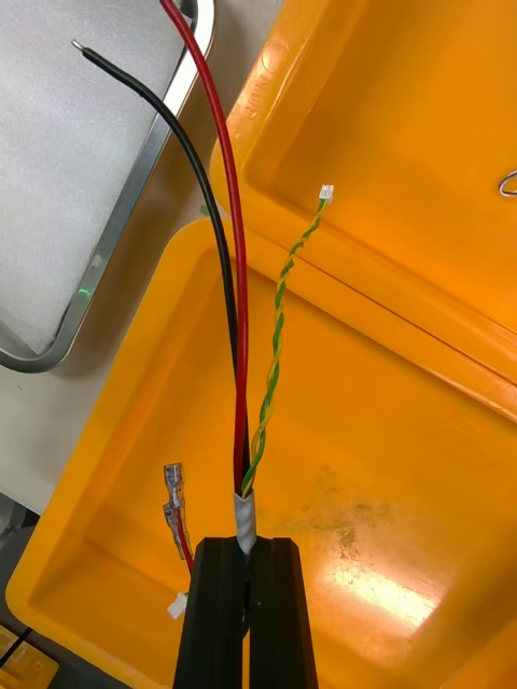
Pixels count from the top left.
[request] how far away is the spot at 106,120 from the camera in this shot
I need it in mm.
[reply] Looks like 247 millimeters.
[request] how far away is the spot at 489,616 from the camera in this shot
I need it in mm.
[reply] Looks like 304 millimeters.
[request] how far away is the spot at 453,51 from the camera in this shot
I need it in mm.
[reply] Looks like 214 millimeters.
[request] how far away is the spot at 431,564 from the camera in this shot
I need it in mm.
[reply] Looks like 300 millimeters.
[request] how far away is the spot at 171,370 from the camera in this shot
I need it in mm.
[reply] Looks like 289 millimeters.
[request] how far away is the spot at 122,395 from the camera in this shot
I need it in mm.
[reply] Looks like 227 millimeters.
